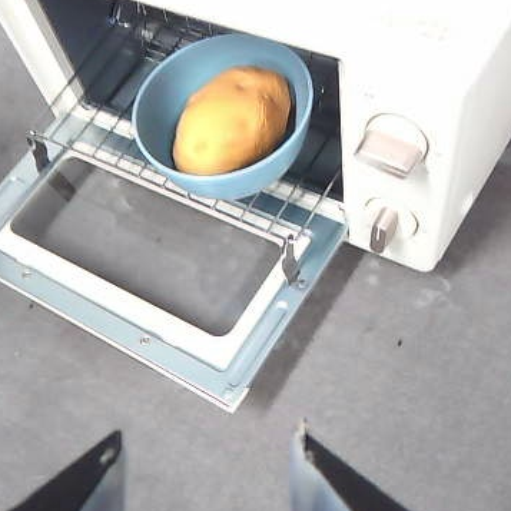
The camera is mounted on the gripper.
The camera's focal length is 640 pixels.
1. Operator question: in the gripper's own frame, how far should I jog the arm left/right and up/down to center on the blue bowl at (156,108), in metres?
0.035 m left, 0.049 m up
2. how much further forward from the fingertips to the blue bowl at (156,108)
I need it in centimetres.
35.6 cm
